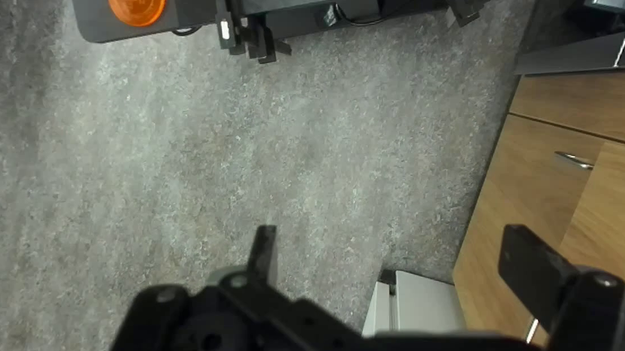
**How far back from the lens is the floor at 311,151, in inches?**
49.5

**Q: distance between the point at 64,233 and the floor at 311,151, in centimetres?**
99.7

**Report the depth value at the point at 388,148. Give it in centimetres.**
120.6

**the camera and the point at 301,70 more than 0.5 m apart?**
Yes

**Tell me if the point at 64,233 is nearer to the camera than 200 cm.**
Yes

